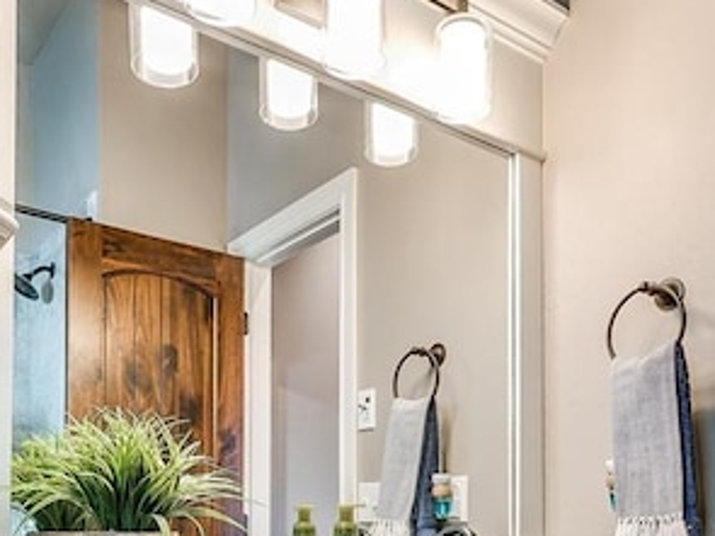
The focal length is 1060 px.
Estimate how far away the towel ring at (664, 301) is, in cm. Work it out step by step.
Opposite edges: (681, 280), (610, 359)
Real span ≈ 19.8 cm
Span in the image = √((681 - 610)² + (359 - 280)²) = 106 px
Depth = focal length × real span / span in the image = 1060 × 19.8 / 106 = 198.0 cm
